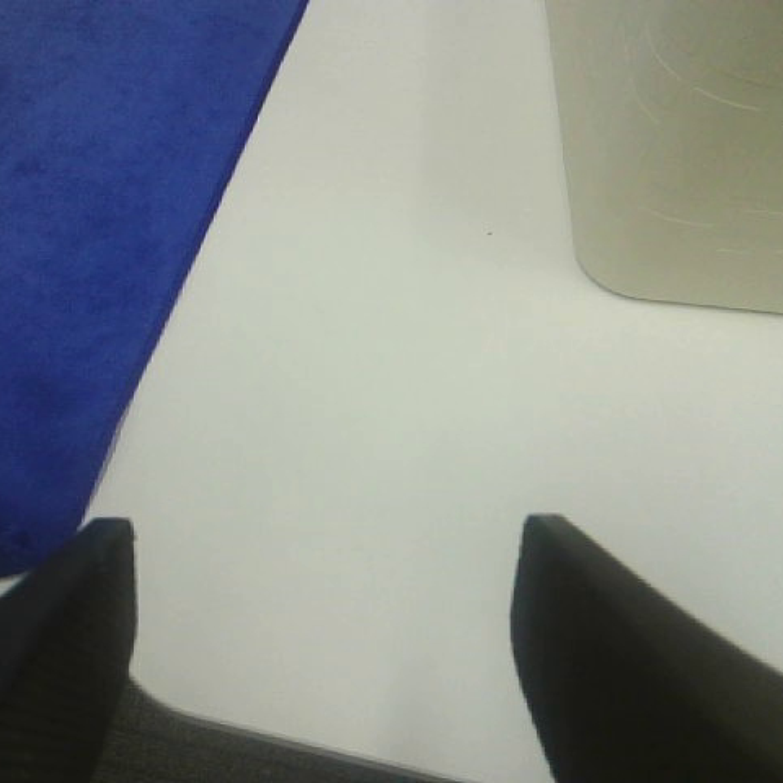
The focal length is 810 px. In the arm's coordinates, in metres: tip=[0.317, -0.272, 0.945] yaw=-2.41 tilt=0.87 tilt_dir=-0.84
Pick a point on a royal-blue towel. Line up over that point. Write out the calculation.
Royal-blue towel: at (18, 162)
Going straight down, the gripper lands at: (308, 723)
Error right in the picture ≈ -0.156 m
Error up in the picture ≈ 0.280 m
Picture right, in the arm's axes = (cos(yaw), sin(yaw)) = (cos(-2.41), sin(-2.41)) = (-0.744, -0.668)
Picture up, in the arm's axes = (-sin(yaw), cos(yaw)) = (0.668, -0.744)
Move = error right × picture right + error up × picture up = -0.156 × (-0.744, -0.668) + 0.280 × (0.668, -0.744) = (0.303, -0.104) m
Goal = tip + move = (0.317, -0.272) + (0.303, -0.104) = (0.620, -0.376) m
Length of the move = √(0.303² + (-0.104)²) = 0.320 m
Lined up to begin with (within 0.02 m)? 0.320 ≥ 0.02, so no
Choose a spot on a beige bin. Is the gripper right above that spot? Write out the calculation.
Beige bin: at (703, 106)
Going straight down, the gripper lands at: (308, 723)
Error right in the picture ≈ 0.146 m
Error up in the picture ≈ 0.202 m
Picture right, in the arm's axes = (cos(yaw), sin(yaw)) = (cos(-2.41), sin(-2.41)) = (-0.744, -0.668)
Picture up, in the arm's axes = (-sin(yaw), cos(yaw)) = (0.668, -0.744)
Move = error right × picture right + error up × picture up = 0.146 × (-0.744, -0.668) + 0.202 × (0.668, -0.744) = (0.026, -0.248) m
Goal = tip + move = (0.317, -0.272) + (0.026, -0.248) = (0.343, -0.520) m
Length of the move = √(0.026² + (-0.248)²) = 0.249 m
Lined up (within 0.02 m)? 0.249 ≥ 0.02, so no
